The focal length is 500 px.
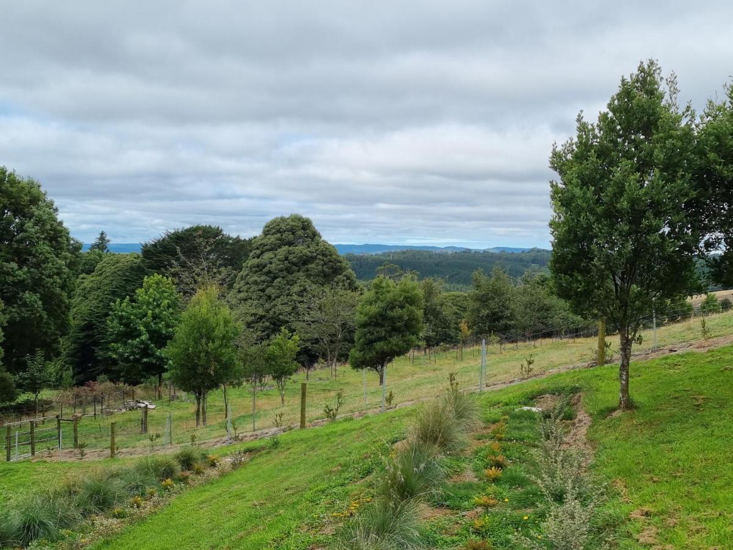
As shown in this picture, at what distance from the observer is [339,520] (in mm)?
7066

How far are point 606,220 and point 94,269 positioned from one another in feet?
191

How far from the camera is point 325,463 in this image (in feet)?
34.5

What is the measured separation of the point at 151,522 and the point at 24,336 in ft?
57.7

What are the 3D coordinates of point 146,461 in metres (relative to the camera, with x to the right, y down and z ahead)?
(-5.78, 4.90, 13.00)

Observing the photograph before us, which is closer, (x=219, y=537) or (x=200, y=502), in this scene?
(x=219, y=537)

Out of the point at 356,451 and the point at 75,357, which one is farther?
the point at 75,357

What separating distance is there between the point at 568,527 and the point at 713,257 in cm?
727

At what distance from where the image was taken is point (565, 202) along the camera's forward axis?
9812mm

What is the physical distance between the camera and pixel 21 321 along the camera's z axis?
72.6 ft

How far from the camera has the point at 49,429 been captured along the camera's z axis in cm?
2223

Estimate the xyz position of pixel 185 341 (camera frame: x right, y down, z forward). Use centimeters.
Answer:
(-750, 275, 2058)

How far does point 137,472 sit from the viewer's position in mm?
12336

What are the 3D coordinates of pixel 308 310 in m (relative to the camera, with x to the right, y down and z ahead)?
(-4.52, 2.77, 38.41)

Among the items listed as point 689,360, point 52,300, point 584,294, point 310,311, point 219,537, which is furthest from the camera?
point 310,311

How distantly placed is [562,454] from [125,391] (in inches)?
1099

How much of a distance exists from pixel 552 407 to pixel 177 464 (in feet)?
31.4

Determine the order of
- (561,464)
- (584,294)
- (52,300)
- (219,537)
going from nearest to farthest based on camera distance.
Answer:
1. (561,464)
2. (219,537)
3. (584,294)
4. (52,300)

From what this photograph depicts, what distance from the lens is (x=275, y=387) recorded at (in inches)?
1221

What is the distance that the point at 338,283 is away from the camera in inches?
1635

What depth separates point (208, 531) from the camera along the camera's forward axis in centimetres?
852

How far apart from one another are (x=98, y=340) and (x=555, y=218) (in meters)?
38.7

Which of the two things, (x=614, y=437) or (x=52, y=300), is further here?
(x=52, y=300)
